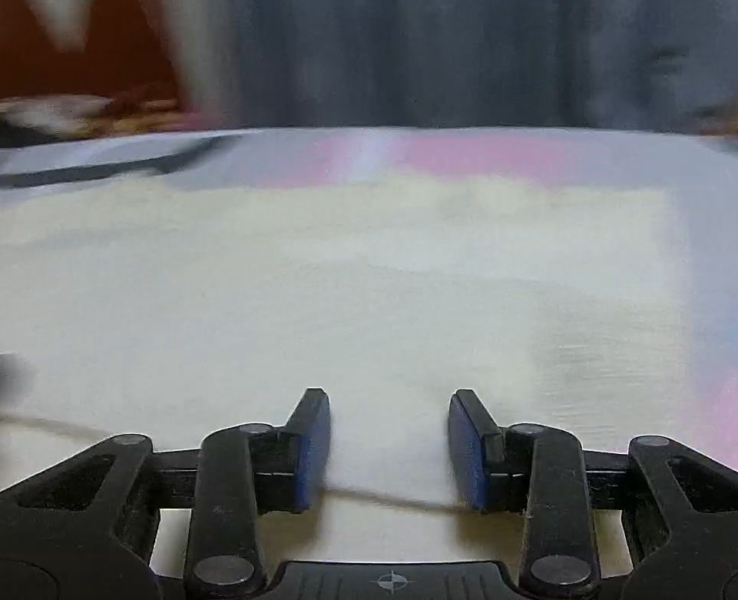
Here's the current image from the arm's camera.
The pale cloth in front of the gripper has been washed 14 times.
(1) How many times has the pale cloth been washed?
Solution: 14 times
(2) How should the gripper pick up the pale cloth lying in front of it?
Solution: Pinch an edge and lift gently.
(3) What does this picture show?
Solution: A black two-fingered gripper is held open over a pale cloth laid on a soft-coloured surface, with a blurry grey-blue backdrop behind.
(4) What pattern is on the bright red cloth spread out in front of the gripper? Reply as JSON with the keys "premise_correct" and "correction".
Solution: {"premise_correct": false, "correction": "The cloth in front of the gripper is cream or off-white, not bright red."}
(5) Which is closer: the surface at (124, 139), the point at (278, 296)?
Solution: the point at (278, 296)
